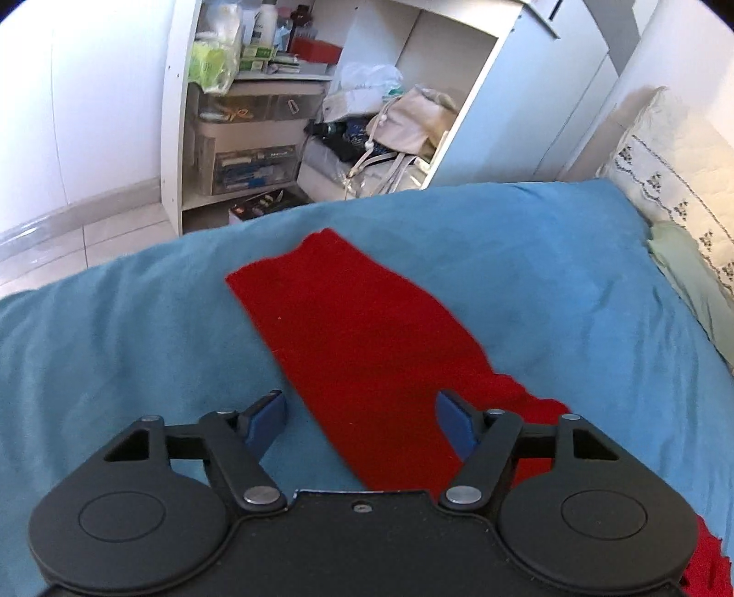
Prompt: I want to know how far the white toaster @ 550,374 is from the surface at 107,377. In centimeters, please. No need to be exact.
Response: white toaster not found

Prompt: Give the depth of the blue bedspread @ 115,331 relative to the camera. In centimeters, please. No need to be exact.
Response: ~14 cm

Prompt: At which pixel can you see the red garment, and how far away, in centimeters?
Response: 349,335, 18 cm

